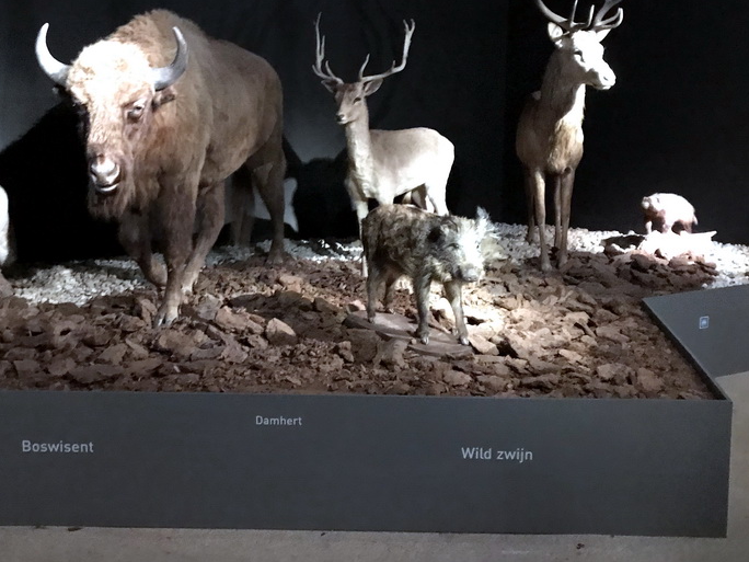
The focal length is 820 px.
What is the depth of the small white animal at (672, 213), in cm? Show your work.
Endpoints: (643, 212), (695, 212)
Actual span ≈ 38.0 cm
Apparent span = 695 − 643 = 52 px
Depth = focal length × actual span ÷ apparent span = 820 × 38.0 ÷ 52 = 599.2 cm
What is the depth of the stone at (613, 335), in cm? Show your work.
Endpoints: (594, 329), (628, 339)
Actual span ≈ 17.5 cm
Apparent span = √((628 − 594)² + (339 − 329)²) = 35 px
Depth = focal length × actual span ÷ apparent span = 820 × 17.5 ÷ 35 = 410.0 cm
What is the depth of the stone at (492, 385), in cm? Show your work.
Endpoints: (478, 384), (512, 384)
Actual span ≈ 13.7 cm
Apparent span = 512 − 478 = 34 px
Depth = focal length × actual span ÷ apparent span = 820 × 13.7 ÷ 34 = 330.4 cm
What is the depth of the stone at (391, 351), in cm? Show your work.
Endpoints: (372, 360), (404, 360)
Actual span ≈ 14.0 cm
Apparent span = 404 − 372 = 32 px
Depth = focal length × actual span ÷ apparent span = 820 × 14.0 ÷ 32 = 358.8 cm
